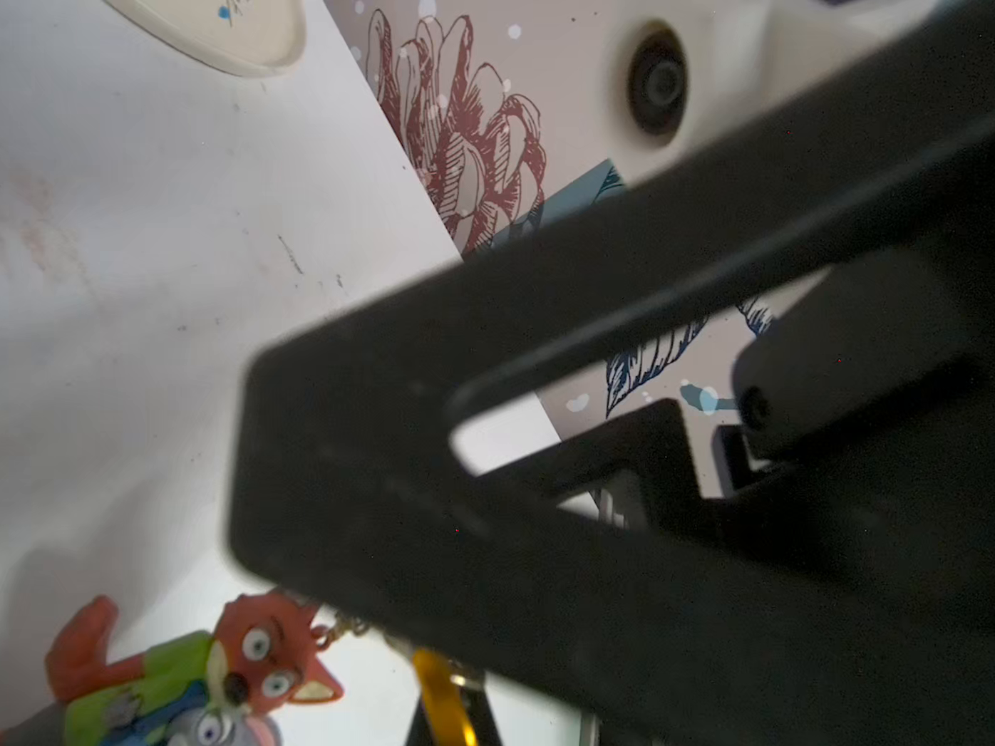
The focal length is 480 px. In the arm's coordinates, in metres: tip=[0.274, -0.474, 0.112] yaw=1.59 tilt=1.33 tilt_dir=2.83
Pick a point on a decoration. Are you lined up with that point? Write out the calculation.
Decoration: at (165, 702)
Going straight down, the gripper lands at: (190, 742)
Offset right in the image ≈ -0.030 m
Offset up in the image ≈ 0.000 m
Image right, in the arm's axes = (cos(yaw), sin(yaw)) = (cos(1.59), sin(1.59)) = (-0.019, 1.000)
Image up, in the arm's axes = (-sin(yaw), cos(yaw)) = (-1.000, -0.019)
Move = offset right × image right + offset up × image up = -0.030 × (-0.019, 1.000) + 0.000 × (-1.000, -0.019) = (0.001, -0.030) m
Goal = tip + move = (0.274, -0.474) + (0.001, -0.030) = (0.275, -0.504) m
Distance to move = √(0.001² + (-0.030)²) = 0.030 m
Lined up (within 0.02 m)? 0.030 ≥ 0.02, so no
